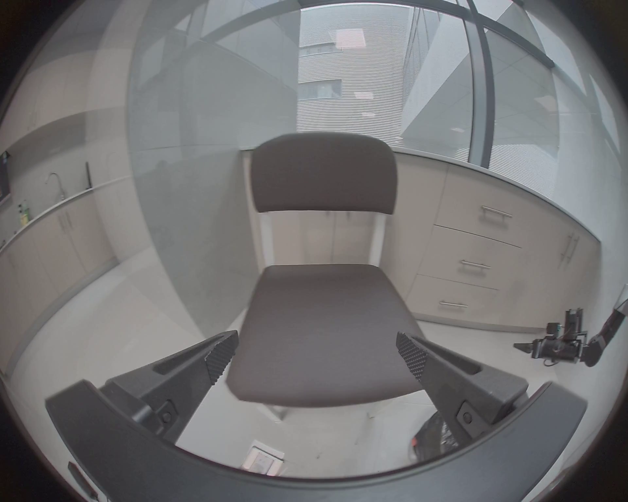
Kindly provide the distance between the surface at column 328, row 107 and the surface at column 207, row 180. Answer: 96.4 cm
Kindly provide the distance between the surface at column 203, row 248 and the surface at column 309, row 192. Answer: 44.6 cm
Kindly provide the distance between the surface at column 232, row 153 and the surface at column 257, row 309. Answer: 60.5 cm
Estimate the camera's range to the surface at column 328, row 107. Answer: 93.0 cm
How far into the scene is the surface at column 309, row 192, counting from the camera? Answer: 40.7 cm
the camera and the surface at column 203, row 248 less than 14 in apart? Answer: nope
